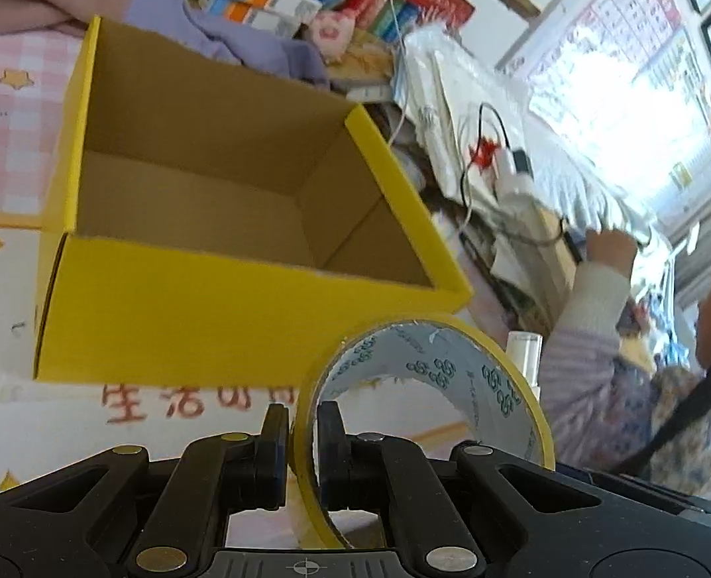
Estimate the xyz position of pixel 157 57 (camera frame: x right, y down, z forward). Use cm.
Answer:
(-13.5, -16.4, 30.0)

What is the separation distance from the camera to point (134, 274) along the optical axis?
18.0cm

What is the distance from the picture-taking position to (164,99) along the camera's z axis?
1.085ft

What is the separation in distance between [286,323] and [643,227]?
8.243 ft

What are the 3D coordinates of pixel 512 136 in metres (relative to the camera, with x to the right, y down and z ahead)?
(0.262, -0.250, 0.764)

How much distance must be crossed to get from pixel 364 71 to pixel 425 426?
53.6cm

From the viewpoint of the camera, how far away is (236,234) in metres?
0.39

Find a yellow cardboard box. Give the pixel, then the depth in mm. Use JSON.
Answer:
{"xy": [234, 262], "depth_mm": 194}

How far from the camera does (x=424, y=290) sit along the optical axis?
0.899ft

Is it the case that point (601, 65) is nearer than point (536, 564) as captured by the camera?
No

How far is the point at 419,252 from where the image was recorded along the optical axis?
1.100ft

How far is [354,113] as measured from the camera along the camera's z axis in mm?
412

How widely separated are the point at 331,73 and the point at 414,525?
27.61 inches

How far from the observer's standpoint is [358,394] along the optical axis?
0.36 m

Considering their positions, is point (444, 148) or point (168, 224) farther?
point (444, 148)

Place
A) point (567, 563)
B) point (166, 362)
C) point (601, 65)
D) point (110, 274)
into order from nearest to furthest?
point (567, 563), point (110, 274), point (166, 362), point (601, 65)

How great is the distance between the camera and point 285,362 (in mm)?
292

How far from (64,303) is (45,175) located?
0.18 meters
